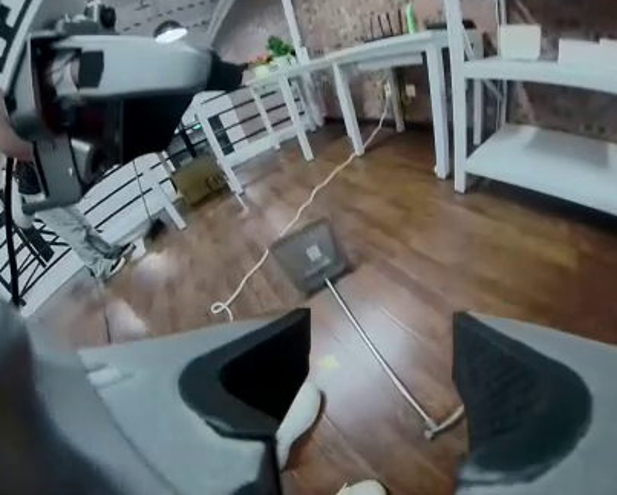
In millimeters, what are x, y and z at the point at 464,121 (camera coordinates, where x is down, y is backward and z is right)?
(-493, -687, 605)

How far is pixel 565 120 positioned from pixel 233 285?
1905 millimetres

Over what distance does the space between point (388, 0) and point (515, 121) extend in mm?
1270

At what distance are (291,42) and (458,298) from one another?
3.13 meters

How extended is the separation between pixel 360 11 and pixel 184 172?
199.7cm

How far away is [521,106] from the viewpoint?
778 mm

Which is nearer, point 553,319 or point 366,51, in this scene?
point 553,319

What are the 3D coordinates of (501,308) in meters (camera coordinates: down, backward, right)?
(0.214, -0.539, 0.547)

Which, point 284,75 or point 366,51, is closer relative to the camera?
point 366,51

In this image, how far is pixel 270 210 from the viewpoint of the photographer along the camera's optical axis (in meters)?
1.47

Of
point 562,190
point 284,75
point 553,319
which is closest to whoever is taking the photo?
point 553,319

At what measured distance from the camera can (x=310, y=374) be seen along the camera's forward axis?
68.5 cm

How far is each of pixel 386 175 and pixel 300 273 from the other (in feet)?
2.68

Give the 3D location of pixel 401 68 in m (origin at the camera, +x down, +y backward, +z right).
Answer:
(-1.358, -1.324, 0.640)

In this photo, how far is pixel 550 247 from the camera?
0.55 metres

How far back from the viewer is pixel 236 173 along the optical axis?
7.425 feet

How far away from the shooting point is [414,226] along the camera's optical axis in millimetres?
917

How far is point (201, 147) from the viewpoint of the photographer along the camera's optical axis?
2259 mm

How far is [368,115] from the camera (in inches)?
78.39

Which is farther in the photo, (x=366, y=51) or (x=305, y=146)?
(x=305, y=146)

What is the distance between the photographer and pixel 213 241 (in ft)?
4.79

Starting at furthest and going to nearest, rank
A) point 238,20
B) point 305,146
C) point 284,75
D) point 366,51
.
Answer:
point 238,20 → point 305,146 → point 284,75 → point 366,51

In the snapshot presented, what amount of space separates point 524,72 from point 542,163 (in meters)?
0.44
